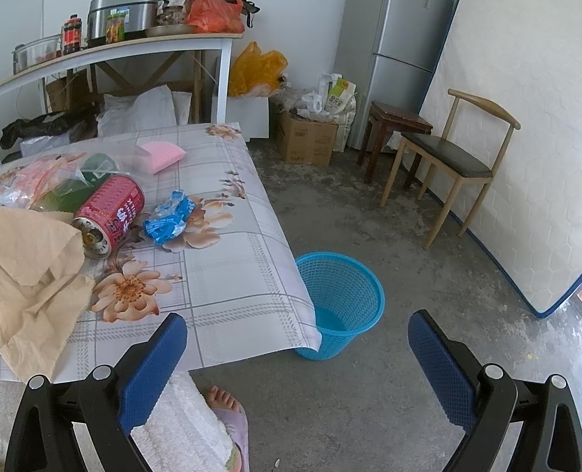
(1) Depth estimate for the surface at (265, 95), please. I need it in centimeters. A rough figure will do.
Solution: Approximately 163 cm.
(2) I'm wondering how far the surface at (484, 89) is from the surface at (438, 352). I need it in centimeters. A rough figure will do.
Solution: Approximately 167 cm.
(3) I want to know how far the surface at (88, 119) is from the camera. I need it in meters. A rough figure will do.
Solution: Approximately 0.97 m.
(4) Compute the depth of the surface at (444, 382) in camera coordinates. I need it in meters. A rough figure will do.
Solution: Approximately 0.07 m.
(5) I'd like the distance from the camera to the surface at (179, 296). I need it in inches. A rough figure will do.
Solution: Approximately 10 in.
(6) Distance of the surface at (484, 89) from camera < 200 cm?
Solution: Yes.
